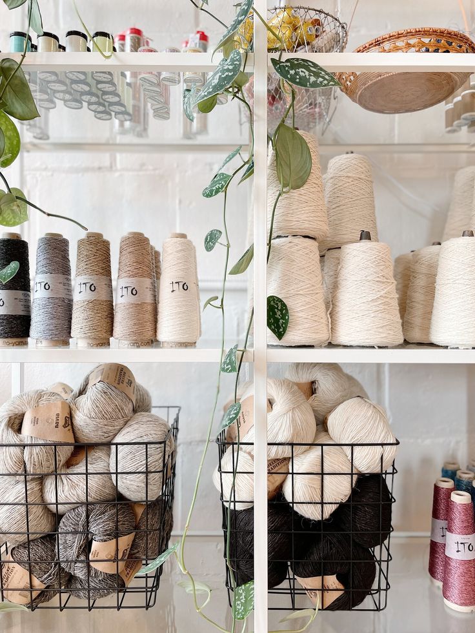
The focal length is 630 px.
<question>How broad is the cone of cream yarn at (366, 297) in cm? Number only.</question>
<answer>9.4</answer>
<question>Length of the spool of beige thread at (93, 293) (longest side) in cm? Number only.</question>
<answer>17.7</answer>
<question>From end to end, how long is the white yarn cone at (298, 291) in cm? Number only.</question>
<answer>16.2</answer>
<question>How wide do my fingers need to spread to hold the spool of beige thread at (93, 293) in cm? Number only.</question>
<answer>5.8</answer>
<question>What does the black wire basket at (313, 536) measure across in cm? Number only.</question>
<answer>28.6</answer>
<question>The cone of cream yarn at (366, 297) length in cm? Number only.</question>
<answer>17.4</answer>
<question>Guess how far the cone of beige yarn at (299, 200) is from the lens. Give it in cm. Number only.</question>
<answer>95.9</answer>
